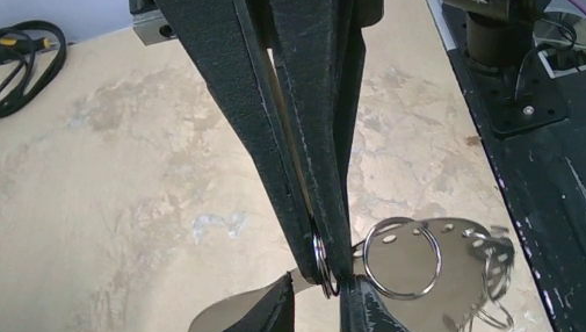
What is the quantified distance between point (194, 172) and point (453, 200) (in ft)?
0.883

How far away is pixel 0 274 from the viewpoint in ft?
1.768

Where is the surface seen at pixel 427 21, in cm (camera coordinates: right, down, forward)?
(15.6, -16.6, 57.2)

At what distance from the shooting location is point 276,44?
0.110 metres

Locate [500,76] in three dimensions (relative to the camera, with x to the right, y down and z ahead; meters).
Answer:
(0.205, -0.089, 0.477)

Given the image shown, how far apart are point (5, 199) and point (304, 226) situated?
0.583 metres

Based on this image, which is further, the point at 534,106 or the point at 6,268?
the point at 6,268

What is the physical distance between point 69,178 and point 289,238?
1.739 ft

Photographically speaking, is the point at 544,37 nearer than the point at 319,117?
No

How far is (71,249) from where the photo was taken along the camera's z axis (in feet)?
1.743

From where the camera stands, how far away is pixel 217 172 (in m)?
0.532

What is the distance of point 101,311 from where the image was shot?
0.477 meters

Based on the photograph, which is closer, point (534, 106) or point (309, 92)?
point (309, 92)

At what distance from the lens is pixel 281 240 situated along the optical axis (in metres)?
0.462

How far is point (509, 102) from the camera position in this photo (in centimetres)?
46.2

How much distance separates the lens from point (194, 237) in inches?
19.43

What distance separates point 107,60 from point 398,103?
1.326ft

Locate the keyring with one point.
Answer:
[406, 258]
